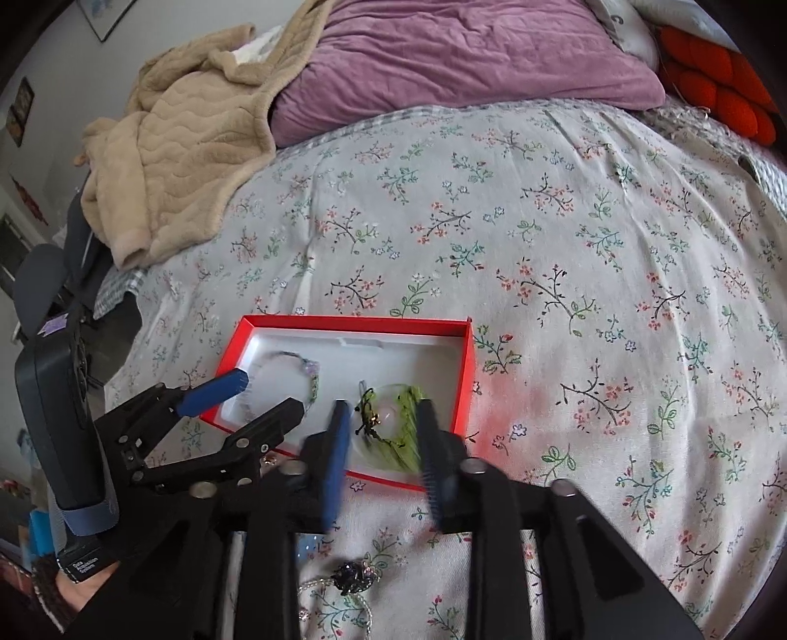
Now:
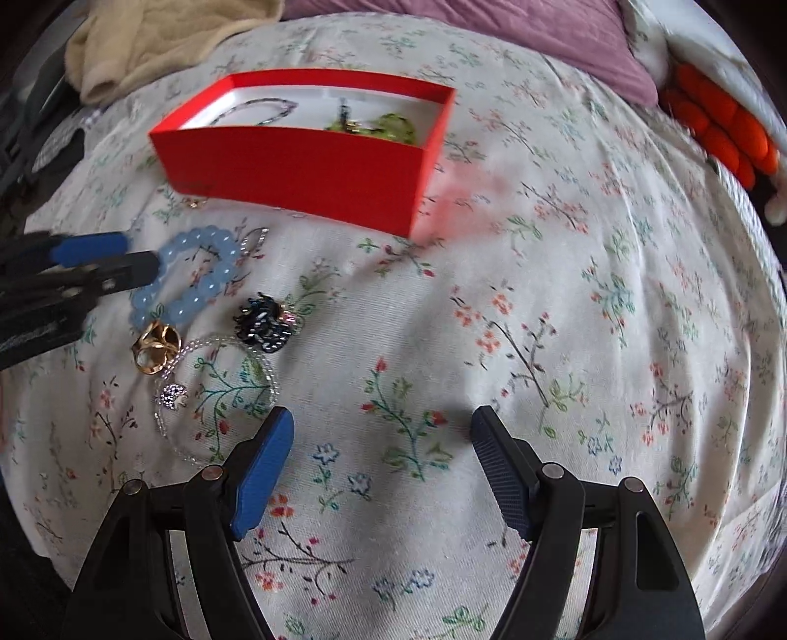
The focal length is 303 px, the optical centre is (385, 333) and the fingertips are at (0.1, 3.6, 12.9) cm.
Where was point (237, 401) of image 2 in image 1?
[345, 617]
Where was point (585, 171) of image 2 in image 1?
[631, 306]
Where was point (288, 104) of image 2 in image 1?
[311, 366]
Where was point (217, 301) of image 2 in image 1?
[315, 557]
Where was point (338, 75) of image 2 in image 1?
[349, 321]
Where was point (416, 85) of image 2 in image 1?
[429, 324]
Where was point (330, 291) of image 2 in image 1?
[395, 557]
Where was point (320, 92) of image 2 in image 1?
[337, 341]
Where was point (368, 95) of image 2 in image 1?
[384, 343]
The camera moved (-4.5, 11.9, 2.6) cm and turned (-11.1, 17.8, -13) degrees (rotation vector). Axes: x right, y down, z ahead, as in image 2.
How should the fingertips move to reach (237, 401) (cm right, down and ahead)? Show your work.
Same point in image 1: (345, 617)
Lens distortion: too large to triangulate
Depth ≈ 12.0 cm
Right of the camera ≈ -6.5 cm
Down from the camera ≈ 3.0 cm
From the fingertips = (right, down, depth) − fingertips = (-6.5, 3.0, 12.0) − (0.1, 3.6, 12.9) = (-6.6, -0.6, -0.9) cm
Between the fingers? no
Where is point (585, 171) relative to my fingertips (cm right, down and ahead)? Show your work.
Same point in image 1: (631, 306)
Lens distortion: too large to triangulate
Depth ≈ 19.2 cm
Right of the camera ≈ 17.3 cm
Down from the camera ≈ -14.0 cm
From the fingertips = (right, down, depth) − fingertips = (17.3, -14.0, 19.2) − (0.1, 3.6, 12.9) = (17.2, -17.6, 6.3) cm
Between the fingers? no
